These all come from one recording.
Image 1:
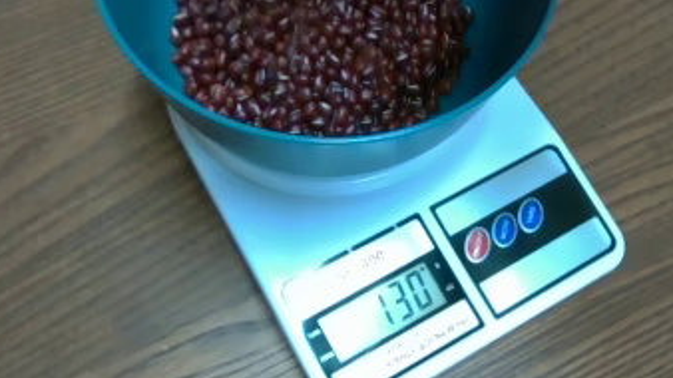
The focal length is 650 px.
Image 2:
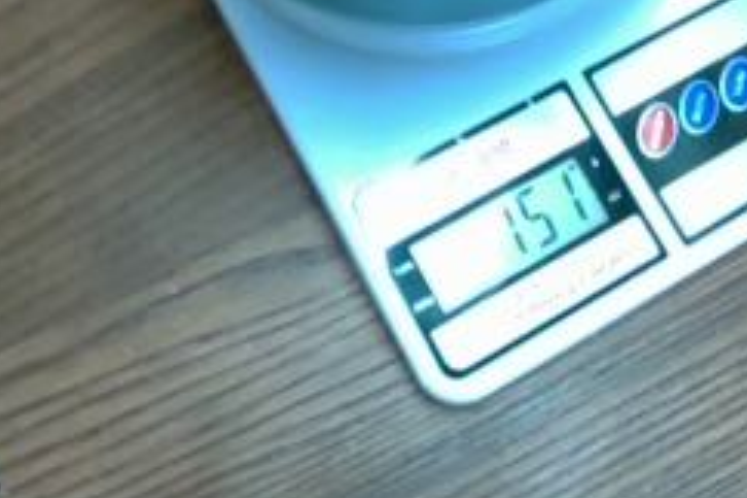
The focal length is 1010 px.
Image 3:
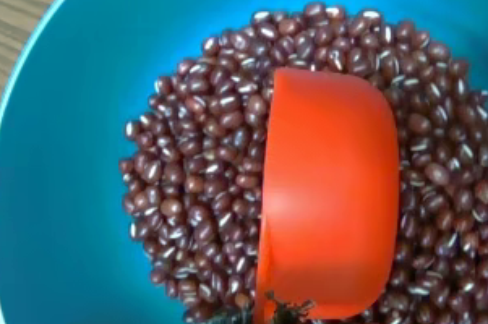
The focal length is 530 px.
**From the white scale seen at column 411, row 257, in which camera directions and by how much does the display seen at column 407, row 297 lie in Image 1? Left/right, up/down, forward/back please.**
Left: 2 millimeters / down: 16 millimeters / back: 4 millimeters.

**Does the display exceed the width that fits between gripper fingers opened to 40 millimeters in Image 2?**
No.

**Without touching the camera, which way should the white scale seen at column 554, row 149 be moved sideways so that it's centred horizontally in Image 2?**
Left.

